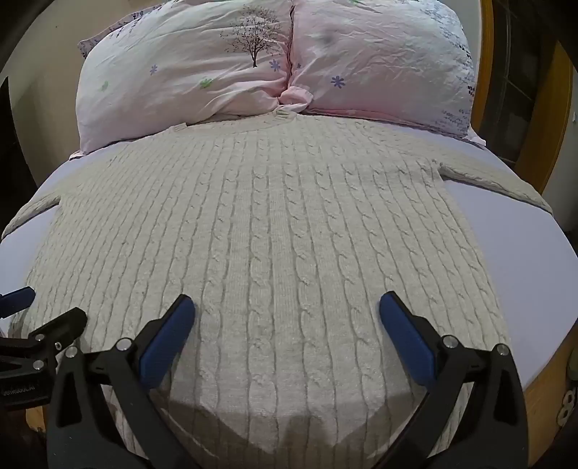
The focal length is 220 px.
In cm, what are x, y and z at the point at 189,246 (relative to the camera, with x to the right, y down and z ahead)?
(-6.9, 0.6, 14.6)

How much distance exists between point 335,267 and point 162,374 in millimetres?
109

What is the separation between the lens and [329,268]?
0.433ft

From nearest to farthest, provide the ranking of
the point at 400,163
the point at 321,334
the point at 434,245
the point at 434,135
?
the point at 321,334 < the point at 434,245 < the point at 400,163 < the point at 434,135

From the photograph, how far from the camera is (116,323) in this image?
10.1cm

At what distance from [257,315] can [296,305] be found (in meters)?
0.022

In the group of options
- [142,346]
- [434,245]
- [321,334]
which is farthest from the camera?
[434,245]

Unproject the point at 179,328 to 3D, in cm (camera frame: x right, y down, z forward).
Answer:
(-5.1, 4.2, 9.0)

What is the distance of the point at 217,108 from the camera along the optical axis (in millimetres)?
338

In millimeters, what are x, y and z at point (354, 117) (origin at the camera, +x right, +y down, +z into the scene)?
(133, -240, 381)

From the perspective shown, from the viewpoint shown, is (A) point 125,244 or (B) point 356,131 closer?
(A) point 125,244

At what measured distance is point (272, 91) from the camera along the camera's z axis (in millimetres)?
353

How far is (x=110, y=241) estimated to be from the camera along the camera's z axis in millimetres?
149

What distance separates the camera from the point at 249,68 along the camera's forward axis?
1.028 feet

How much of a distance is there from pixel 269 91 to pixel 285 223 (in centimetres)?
32.6

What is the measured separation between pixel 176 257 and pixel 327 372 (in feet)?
0.386

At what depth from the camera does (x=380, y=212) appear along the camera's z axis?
166 millimetres

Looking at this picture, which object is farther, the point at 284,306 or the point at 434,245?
the point at 434,245

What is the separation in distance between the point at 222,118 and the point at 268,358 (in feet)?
1.335

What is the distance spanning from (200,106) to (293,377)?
424mm

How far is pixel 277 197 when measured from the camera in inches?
7.14

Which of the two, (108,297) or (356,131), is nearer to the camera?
(108,297)

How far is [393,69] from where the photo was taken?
0.916 feet
